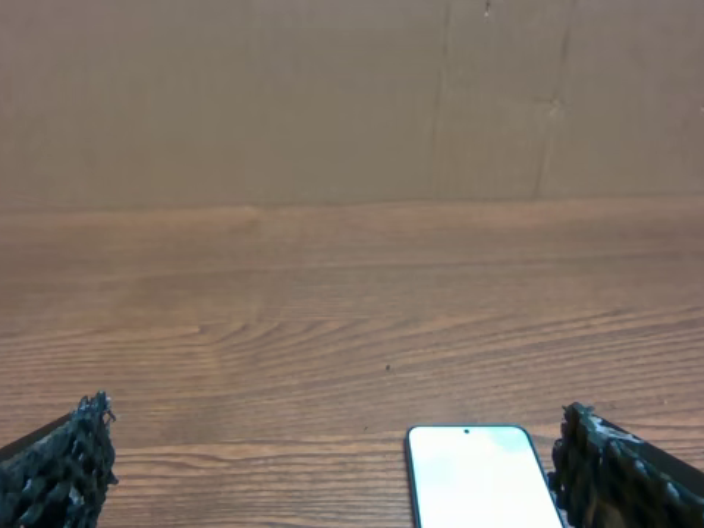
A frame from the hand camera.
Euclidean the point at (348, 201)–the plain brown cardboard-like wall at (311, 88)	14.8 cm
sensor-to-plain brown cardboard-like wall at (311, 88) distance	55.8 cm
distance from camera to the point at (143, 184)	59.6 cm
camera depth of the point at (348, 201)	62.7 cm
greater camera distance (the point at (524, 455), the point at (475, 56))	the point at (475, 56)
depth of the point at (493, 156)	61.7 cm
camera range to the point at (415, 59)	55.2 cm
